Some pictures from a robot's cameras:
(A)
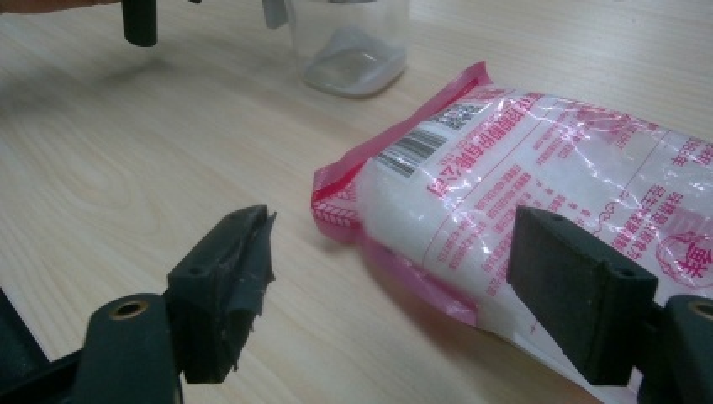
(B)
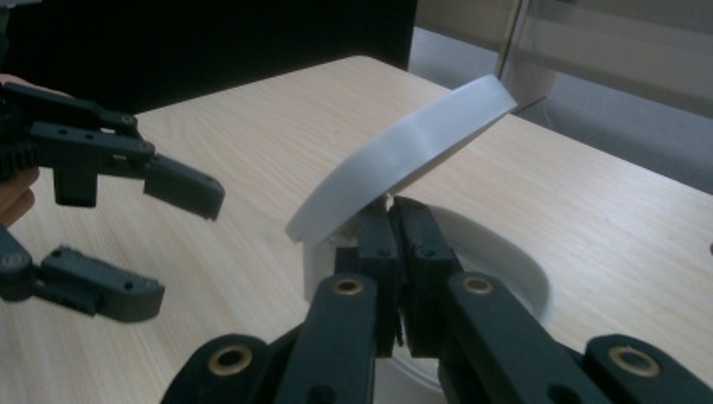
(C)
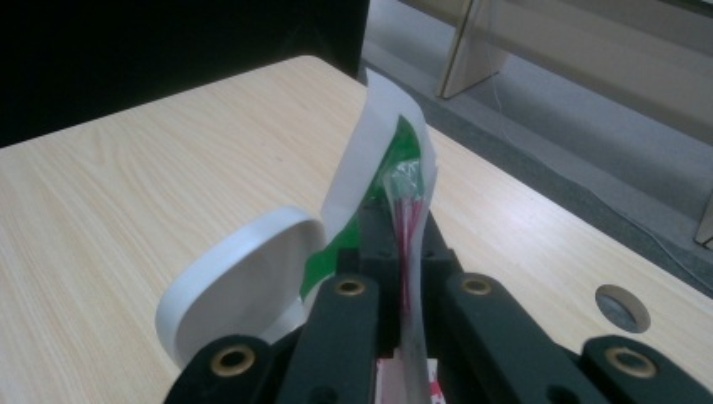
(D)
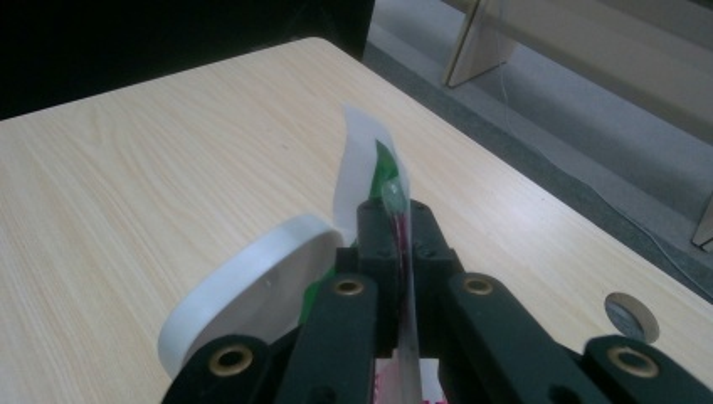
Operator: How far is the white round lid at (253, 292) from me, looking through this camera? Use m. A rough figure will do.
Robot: 0.11 m.
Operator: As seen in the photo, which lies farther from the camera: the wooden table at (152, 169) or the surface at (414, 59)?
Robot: The surface at (414, 59).
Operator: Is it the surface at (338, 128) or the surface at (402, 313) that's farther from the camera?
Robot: The surface at (338, 128).
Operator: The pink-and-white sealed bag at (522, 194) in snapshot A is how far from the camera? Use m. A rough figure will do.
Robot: 0.14 m.
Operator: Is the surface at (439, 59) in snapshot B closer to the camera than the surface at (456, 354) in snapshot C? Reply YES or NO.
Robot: NO.
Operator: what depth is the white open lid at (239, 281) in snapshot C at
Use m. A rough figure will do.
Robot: 0.13 m.
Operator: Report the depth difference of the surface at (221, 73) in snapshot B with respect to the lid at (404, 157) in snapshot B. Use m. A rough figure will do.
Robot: 0.92 m.
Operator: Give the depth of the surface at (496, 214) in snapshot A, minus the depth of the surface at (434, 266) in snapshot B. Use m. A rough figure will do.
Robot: 0.06 m.
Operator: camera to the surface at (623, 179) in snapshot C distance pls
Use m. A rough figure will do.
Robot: 1.57 m.
